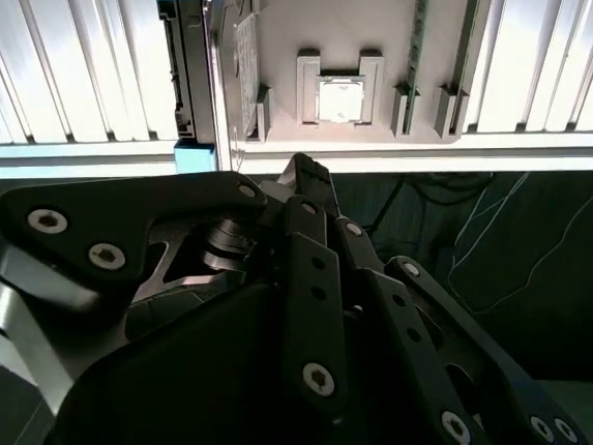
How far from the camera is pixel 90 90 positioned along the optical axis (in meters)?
0.336

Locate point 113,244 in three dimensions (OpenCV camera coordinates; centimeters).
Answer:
(-3.4, 0.4, 7.5)

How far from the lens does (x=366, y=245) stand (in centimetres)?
12.0

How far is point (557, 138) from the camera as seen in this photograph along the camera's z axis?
35.0 cm

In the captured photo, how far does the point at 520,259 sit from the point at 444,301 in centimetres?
151.1

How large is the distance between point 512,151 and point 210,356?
0.365m

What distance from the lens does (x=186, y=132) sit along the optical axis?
0.194 m

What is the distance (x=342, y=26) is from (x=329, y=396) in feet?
0.951

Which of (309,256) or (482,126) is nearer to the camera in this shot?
(309,256)

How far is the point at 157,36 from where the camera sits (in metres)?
0.311

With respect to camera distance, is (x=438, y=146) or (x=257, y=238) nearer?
(x=257, y=238)

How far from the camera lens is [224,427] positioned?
0.205 feet

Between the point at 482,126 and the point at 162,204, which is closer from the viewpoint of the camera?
the point at 162,204

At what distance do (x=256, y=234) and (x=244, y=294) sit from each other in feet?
0.099

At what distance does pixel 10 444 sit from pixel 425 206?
161.8 centimetres

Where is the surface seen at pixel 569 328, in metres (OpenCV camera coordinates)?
(1.053, 0.409, 1.615)

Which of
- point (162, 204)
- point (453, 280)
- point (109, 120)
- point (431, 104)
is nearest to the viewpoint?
point (162, 204)

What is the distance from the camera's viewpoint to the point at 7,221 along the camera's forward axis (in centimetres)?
6.7

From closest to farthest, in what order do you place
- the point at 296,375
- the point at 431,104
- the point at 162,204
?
the point at 296,375 → the point at 162,204 → the point at 431,104

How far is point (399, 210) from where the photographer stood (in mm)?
1326

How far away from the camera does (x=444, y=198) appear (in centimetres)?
130.1

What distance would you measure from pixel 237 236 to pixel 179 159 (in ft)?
0.326

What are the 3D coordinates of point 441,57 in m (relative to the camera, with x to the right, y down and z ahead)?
(0.109, -0.125, 0.308)
